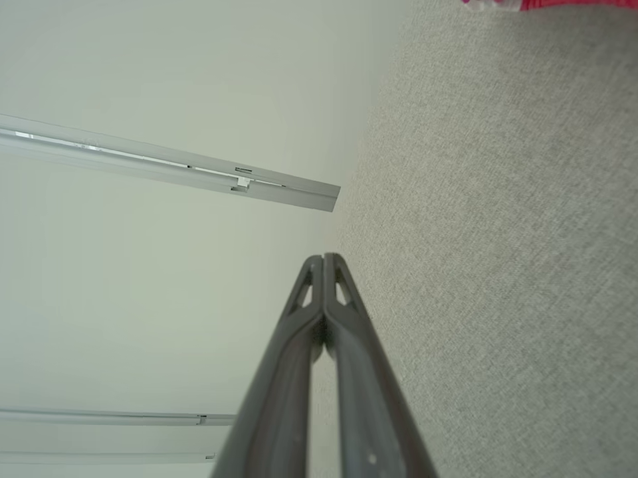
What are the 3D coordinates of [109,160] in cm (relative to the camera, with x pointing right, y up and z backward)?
(-40.5, 15.2, -62.2)

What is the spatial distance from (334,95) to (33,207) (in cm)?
64.6

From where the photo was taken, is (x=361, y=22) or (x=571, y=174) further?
(x=361, y=22)

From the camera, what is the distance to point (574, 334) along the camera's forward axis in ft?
0.418

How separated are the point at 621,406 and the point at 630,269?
0.047 m

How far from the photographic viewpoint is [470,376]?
171 millimetres

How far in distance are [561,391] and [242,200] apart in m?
0.686

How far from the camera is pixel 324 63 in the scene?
617 millimetres

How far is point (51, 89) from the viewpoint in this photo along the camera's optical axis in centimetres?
54.9

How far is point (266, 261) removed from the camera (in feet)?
2.795

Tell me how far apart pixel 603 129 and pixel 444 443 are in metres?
0.170

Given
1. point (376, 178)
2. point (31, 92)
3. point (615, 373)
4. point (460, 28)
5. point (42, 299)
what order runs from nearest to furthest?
point (615, 373), point (460, 28), point (376, 178), point (31, 92), point (42, 299)

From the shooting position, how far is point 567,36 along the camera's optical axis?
145 mm

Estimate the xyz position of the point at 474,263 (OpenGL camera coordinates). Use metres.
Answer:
(0.084, -0.013, -0.178)

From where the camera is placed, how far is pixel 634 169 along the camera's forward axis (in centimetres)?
11.6

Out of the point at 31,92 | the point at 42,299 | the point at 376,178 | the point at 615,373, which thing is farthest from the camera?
the point at 42,299

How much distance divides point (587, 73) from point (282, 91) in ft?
1.892

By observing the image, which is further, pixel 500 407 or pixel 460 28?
pixel 460 28

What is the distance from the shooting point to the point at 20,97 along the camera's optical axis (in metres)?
0.547

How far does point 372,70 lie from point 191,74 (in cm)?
33.8

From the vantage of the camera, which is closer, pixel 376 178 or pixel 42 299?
pixel 376 178

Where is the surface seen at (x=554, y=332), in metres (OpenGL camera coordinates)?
(0.097, -0.038, -0.135)

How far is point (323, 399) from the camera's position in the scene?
34.9 cm
